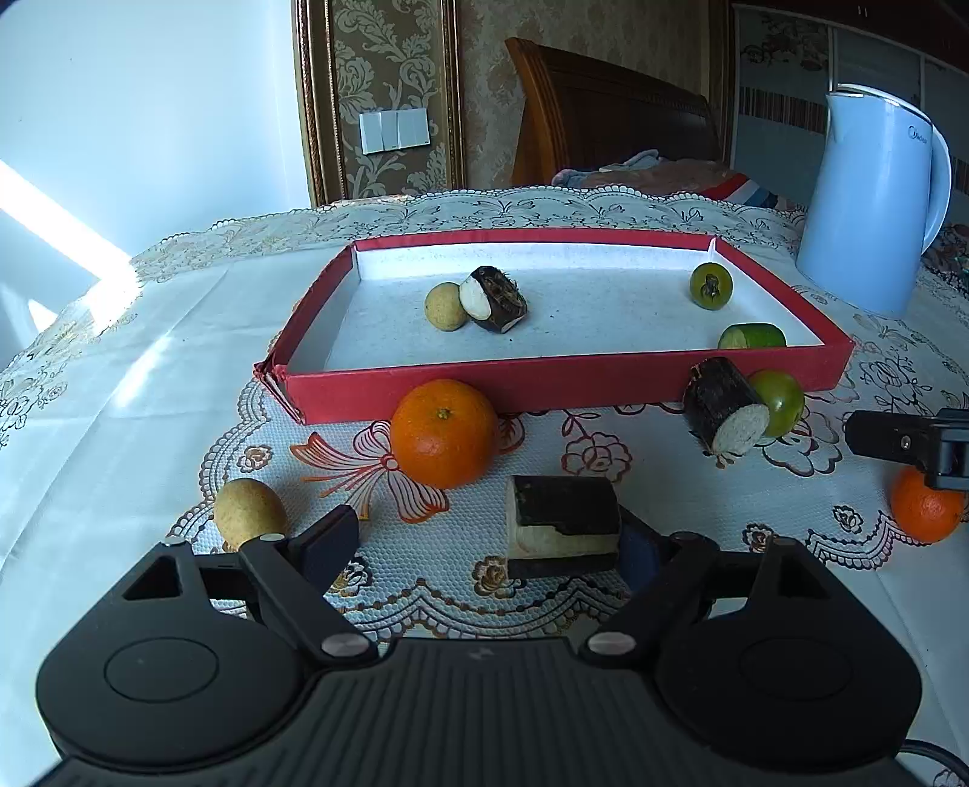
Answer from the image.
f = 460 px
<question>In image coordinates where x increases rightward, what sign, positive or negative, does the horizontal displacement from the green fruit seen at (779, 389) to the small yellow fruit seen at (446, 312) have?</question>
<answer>negative</answer>
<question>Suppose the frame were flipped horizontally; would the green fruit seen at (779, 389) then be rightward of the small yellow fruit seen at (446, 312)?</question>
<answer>no</answer>
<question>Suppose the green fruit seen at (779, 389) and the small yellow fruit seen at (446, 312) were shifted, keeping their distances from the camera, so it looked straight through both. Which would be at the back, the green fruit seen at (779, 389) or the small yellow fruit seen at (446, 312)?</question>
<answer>the small yellow fruit</answer>
